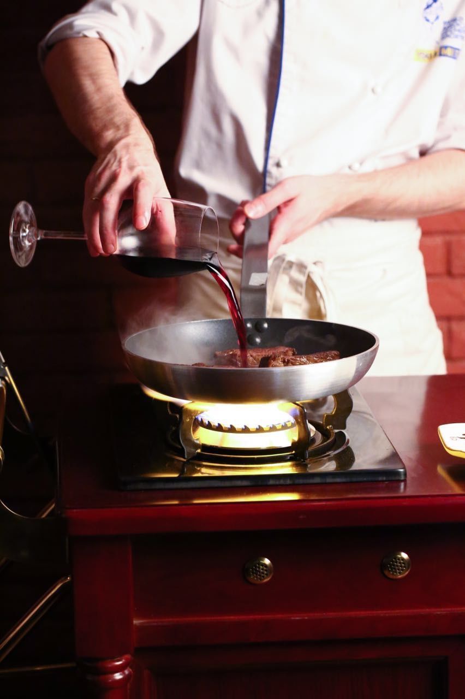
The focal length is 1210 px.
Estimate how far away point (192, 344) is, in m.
1.441
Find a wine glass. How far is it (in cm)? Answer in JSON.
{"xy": [135, 247], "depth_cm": 134.5}
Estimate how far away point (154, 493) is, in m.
1.178
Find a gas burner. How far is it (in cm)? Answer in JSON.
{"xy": [246, 442], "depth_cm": 123.9}
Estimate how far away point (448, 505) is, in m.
1.169
